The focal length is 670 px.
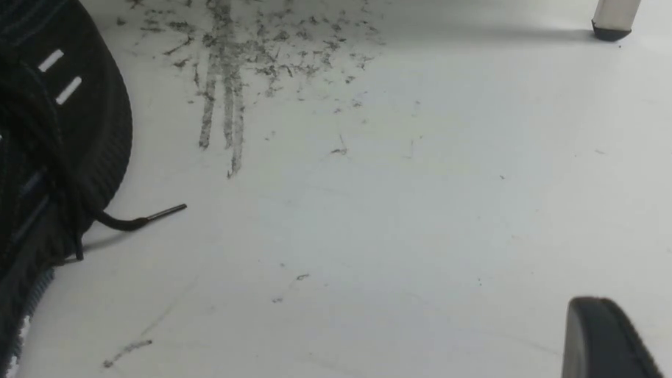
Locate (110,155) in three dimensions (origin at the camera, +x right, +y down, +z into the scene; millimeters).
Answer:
(-98, -15, 306)

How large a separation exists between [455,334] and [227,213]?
0.364 ft

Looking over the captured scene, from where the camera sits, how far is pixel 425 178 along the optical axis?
0.967 feet

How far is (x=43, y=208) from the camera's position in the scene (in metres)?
0.274

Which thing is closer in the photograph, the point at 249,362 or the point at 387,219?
the point at 249,362

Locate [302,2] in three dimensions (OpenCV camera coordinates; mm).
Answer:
(-20, -113, 411)

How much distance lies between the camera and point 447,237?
0.270 m

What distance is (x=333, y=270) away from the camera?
263mm

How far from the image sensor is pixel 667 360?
223 millimetres

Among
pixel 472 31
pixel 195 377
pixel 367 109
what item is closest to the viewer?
pixel 195 377

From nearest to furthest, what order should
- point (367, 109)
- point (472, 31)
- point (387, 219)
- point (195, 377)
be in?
point (195, 377) → point (387, 219) → point (367, 109) → point (472, 31)

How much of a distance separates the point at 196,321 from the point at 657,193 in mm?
197

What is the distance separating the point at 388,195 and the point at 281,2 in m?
0.179

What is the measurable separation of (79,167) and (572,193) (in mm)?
209

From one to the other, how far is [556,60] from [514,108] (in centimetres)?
4.9

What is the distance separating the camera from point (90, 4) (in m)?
0.424

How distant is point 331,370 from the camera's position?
0.762ft

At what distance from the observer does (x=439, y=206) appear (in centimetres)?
28.2

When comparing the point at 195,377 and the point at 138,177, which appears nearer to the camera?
the point at 195,377

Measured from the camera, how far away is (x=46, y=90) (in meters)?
0.302

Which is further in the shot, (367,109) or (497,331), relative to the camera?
(367,109)

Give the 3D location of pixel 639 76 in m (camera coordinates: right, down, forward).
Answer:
(0.159, -0.059, 0.337)

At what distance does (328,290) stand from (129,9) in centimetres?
25.0
